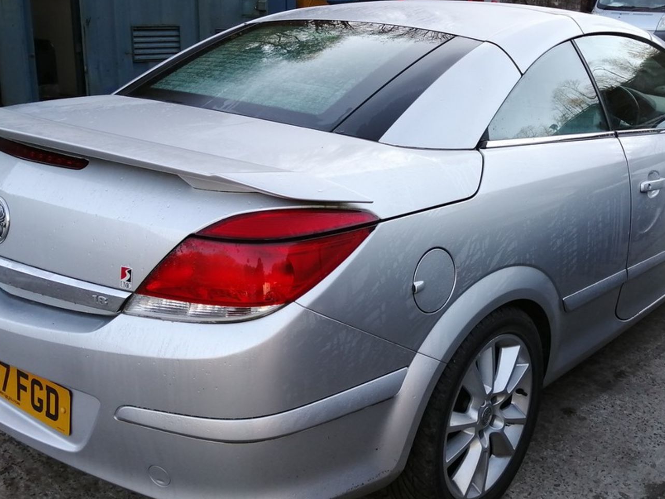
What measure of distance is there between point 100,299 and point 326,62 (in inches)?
46.6

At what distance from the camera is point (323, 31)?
294 centimetres

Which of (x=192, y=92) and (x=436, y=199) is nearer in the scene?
(x=436, y=199)

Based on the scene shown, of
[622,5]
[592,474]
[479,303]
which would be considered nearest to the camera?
[479,303]

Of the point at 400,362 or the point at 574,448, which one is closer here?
the point at 400,362

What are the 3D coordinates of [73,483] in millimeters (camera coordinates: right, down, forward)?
(-821, 742, 2630)

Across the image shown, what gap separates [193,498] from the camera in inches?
74.4

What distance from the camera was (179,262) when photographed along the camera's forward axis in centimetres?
180

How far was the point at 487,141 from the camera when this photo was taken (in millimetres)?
2379

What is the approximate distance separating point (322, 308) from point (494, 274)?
0.65m

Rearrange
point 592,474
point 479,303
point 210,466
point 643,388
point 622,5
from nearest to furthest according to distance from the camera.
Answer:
point 210,466
point 479,303
point 592,474
point 643,388
point 622,5

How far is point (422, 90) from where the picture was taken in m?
2.37

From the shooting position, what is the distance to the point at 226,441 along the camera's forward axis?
180 centimetres

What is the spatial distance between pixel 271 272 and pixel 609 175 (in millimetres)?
1539

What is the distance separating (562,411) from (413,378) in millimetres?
1307

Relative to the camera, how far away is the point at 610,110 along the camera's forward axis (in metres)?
2.99

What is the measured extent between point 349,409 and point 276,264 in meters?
0.41

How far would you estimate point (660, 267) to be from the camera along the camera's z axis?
10.8ft

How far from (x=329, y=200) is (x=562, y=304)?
115 centimetres

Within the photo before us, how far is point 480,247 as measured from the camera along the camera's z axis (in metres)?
2.19

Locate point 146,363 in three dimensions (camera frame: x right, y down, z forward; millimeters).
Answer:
(-409, 251, 1811)

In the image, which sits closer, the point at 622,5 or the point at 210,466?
the point at 210,466

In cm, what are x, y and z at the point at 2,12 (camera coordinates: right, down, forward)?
(-294, -212, 740)
